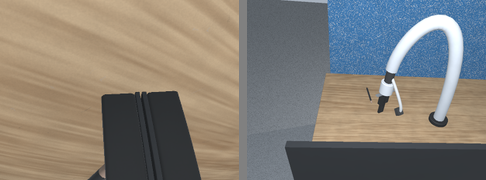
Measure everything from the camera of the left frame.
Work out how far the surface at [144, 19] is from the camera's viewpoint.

Somewhere near 0.084 m.

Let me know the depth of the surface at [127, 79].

The surface at [127, 79] sits about 0.107 m away.

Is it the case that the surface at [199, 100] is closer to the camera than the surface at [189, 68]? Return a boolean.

False

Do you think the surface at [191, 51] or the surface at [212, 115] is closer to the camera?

The surface at [191, 51] sits closer.

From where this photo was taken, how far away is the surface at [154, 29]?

Approximately 0.089 m.

